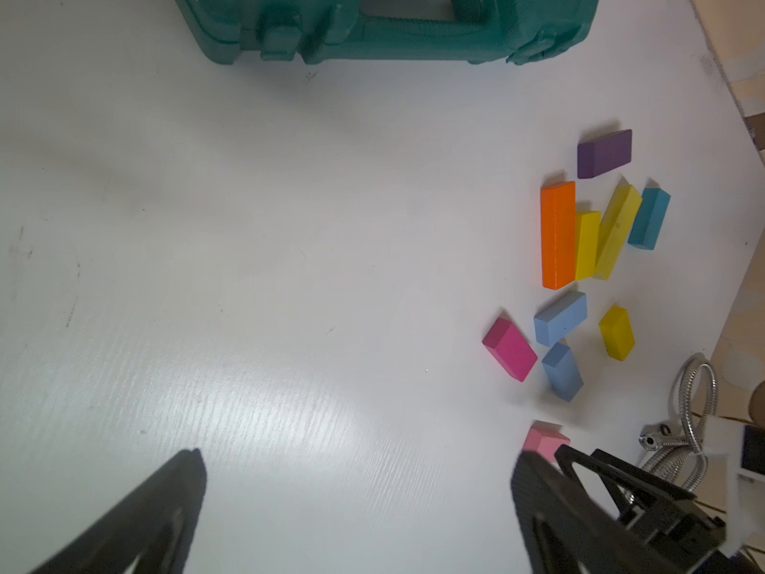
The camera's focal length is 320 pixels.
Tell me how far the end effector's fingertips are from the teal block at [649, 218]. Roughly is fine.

43 cm

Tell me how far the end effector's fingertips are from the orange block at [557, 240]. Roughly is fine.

28 cm

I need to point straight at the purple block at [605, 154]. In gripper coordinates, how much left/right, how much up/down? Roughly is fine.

23 cm right and 6 cm up

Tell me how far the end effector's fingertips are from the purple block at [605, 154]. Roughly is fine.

34 cm

